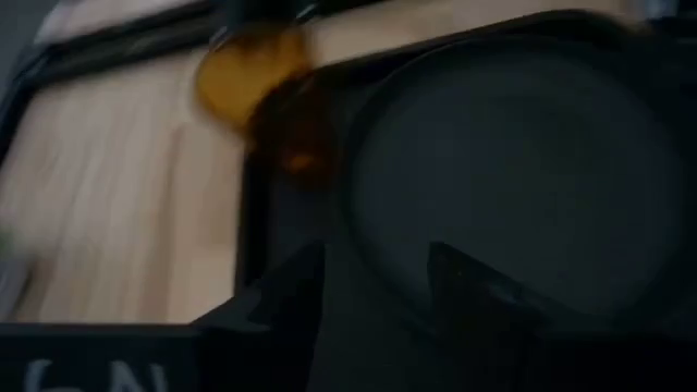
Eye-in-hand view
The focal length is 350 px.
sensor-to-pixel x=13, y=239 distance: 33 centimeters
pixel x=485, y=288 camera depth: 7 centimeters
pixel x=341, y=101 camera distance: 35 centimeters
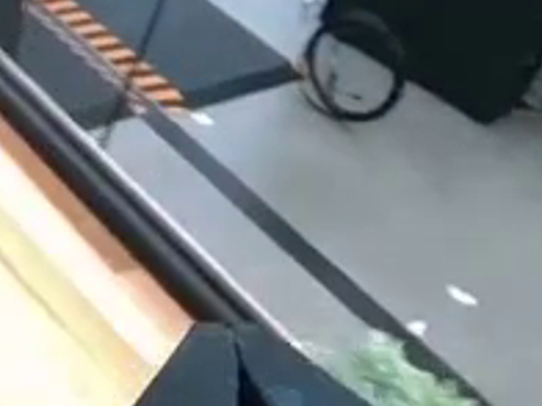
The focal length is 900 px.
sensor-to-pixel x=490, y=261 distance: 203 centimeters
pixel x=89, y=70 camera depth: 210 centimeters
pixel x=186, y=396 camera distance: 8 centimeters
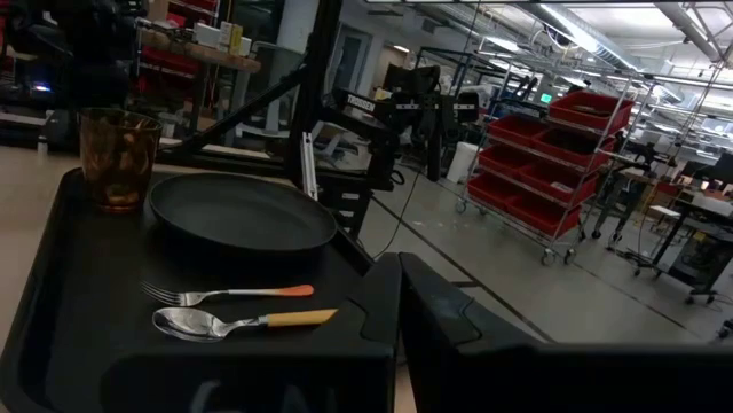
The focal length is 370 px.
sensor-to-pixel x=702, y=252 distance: 340 centimeters
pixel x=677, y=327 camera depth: 265 centimeters
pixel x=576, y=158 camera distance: 271 centimeters
